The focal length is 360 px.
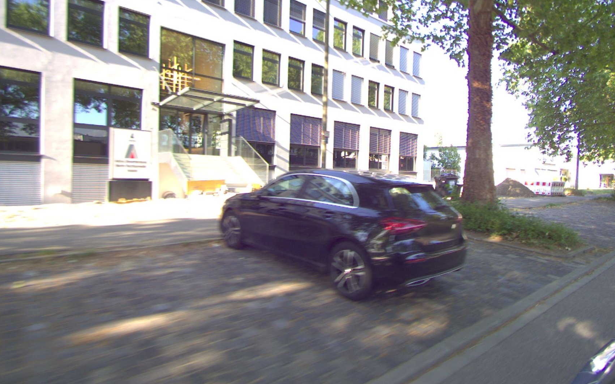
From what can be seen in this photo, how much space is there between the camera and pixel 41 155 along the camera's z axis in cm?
1389

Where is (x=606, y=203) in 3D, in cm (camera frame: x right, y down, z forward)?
(1695, 59, 2013)

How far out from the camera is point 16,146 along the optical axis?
1356cm

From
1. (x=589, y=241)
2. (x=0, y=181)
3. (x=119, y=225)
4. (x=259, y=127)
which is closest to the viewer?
(x=119, y=225)

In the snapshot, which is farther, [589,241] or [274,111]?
[274,111]

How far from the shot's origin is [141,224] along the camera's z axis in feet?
23.9

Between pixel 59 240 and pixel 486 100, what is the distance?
29.9 ft

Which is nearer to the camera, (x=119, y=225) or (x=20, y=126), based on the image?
(x=119, y=225)

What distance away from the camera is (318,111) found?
2261cm

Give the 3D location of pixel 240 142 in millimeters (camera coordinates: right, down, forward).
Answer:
(-3238, -2287, 17319)

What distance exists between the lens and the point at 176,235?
6.32 metres

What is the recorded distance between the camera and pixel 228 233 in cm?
625

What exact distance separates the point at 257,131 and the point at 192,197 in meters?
8.29

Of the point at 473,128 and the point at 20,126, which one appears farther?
the point at 20,126

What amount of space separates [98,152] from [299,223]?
13789 millimetres

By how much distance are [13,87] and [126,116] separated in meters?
4.94

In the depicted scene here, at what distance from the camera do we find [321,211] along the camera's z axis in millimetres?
4553

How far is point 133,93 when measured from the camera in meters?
17.3

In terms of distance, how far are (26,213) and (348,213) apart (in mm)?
8240

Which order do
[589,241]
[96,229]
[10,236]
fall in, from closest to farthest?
1. [10,236]
2. [96,229]
3. [589,241]

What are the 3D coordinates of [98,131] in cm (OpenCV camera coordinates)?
(-879, -246, 1523)

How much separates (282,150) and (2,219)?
47.9 feet

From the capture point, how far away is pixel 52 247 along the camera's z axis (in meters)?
5.08
